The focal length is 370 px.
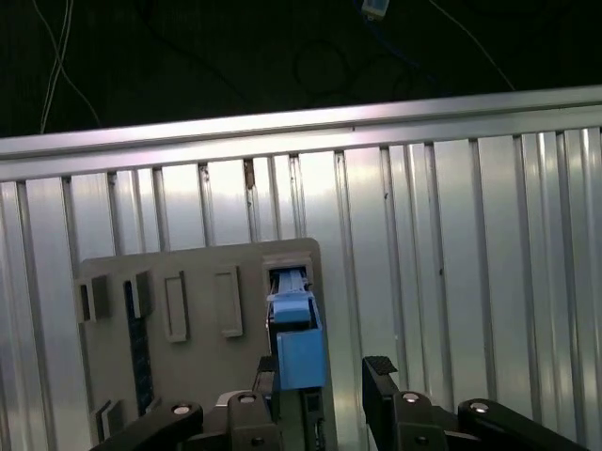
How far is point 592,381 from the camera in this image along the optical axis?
0.335 metres

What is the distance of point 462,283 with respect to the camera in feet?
1.093

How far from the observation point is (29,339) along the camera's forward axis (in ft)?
1.071

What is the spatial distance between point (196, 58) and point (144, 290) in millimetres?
1035

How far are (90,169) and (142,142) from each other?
0.051 meters

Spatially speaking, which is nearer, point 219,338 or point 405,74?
point 219,338

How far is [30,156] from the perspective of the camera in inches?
12.70

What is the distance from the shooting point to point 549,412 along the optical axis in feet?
1.102

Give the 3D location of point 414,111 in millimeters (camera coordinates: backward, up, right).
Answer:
(-325, 103, 101)

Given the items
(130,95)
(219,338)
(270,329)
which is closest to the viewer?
(270,329)

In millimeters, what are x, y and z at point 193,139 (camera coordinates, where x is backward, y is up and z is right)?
(-326, 79, -92)

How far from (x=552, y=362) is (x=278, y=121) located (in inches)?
12.91

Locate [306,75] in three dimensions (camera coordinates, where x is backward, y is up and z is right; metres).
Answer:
(-1.149, 0.476, 0.023)

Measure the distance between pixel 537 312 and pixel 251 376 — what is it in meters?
0.262

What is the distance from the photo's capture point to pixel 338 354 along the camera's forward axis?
331 mm

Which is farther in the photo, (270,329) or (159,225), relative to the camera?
(159,225)

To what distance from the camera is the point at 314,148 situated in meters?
0.327

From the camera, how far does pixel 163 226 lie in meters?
0.329

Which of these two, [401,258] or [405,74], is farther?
[405,74]

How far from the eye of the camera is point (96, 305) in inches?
11.77

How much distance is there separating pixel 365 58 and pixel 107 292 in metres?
1.080

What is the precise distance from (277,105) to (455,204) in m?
0.921

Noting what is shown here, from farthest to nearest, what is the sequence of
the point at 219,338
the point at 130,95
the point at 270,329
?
the point at 130,95
the point at 219,338
the point at 270,329
